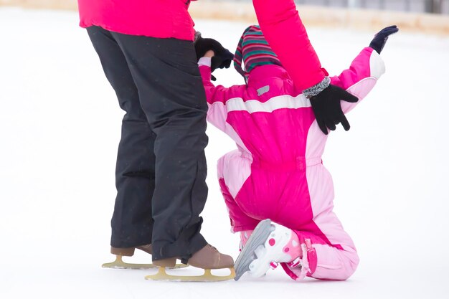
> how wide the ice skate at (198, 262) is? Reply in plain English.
Somewhere near 9 cm.
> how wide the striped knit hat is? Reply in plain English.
Somewhere near 19 cm.
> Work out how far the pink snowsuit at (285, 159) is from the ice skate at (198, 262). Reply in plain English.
Looks like 49 cm.
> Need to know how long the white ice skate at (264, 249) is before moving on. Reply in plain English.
Probably 23 cm.
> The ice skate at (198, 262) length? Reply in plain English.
I'd guess 28 cm.
